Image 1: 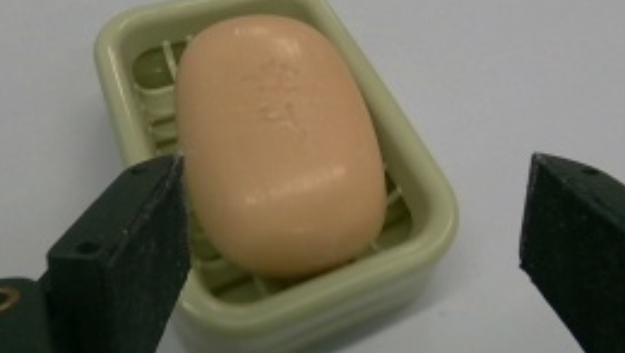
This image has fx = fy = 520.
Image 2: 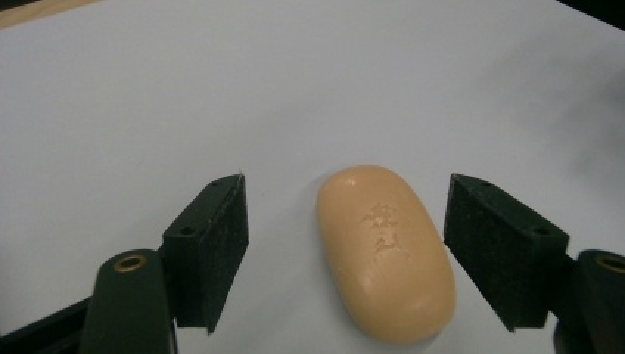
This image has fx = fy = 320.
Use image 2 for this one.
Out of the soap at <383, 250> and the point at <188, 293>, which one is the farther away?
Comparing the point at <188, 293> and the soap at <383, 250>, the more distant object is the soap at <383, 250>.

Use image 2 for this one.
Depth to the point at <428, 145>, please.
The depth of the point at <428, 145> is 21.5 cm.

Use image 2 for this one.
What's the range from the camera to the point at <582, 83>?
The point at <582, 83> lies at roughly 25.6 cm from the camera.

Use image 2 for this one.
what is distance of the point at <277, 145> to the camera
In camera coordinates, the point at <277, 145> has a depth of 21.0 cm.

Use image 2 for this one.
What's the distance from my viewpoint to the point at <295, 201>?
The camera's distance to the point at <295, 201> comes out to 18.8 cm.

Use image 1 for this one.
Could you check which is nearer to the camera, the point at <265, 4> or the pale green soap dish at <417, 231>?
Comparing the point at <265, 4> with the pale green soap dish at <417, 231>, the nearer to the camera is the pale green soap dish at <417, 231>.

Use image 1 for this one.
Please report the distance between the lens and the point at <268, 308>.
From where the picture was taken, the point at <268, 308> is about 13.1 cm away.

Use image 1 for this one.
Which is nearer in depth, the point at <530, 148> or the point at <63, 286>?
Between the point at <530, 148> and the point at <63, 286>, the one that comes first in depth is the point at <63, 286>.

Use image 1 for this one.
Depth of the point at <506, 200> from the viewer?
In camera coordinates, the point at <506, 200> has a depth of 19.1 cm.

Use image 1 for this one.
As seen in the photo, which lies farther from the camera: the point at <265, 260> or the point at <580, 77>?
Depth comparison of the point at <265, 260> and the point at <580, 77>: the farther is the point at <580, 77>.

